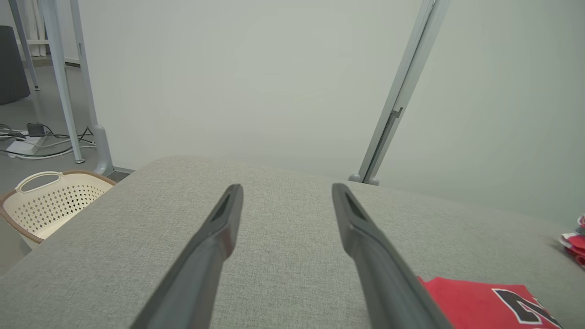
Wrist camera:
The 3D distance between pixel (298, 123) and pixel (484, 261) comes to twenty-three inches.
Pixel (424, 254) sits twelve inches from the camera.
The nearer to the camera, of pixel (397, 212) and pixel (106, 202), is pixel (106, 202).
